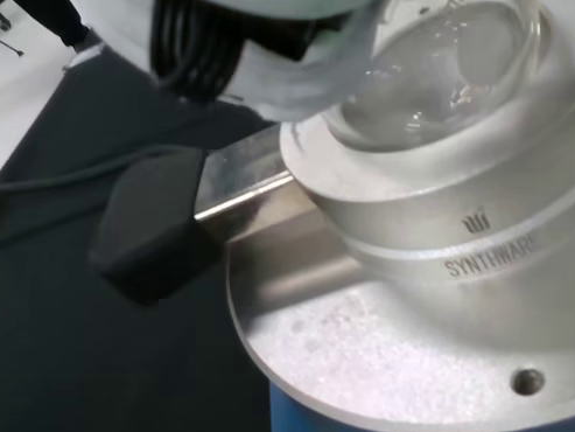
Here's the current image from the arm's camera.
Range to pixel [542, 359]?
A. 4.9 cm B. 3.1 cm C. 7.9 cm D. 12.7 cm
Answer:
D
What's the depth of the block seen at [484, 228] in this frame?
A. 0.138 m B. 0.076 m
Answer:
A
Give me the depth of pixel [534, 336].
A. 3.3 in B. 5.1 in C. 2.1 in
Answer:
B
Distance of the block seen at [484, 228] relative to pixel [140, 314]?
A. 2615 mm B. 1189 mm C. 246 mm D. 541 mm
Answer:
C
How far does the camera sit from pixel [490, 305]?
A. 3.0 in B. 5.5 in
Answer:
B
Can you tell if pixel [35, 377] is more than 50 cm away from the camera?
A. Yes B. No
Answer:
B
